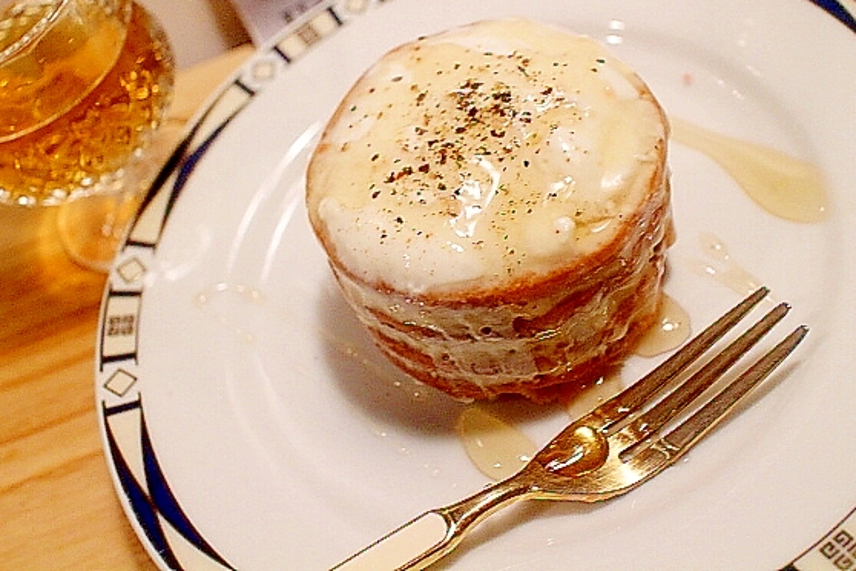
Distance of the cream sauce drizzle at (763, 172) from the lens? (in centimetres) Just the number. 34.2
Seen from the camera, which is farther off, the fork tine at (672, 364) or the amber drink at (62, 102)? amber drink
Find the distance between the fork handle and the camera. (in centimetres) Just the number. 29.6
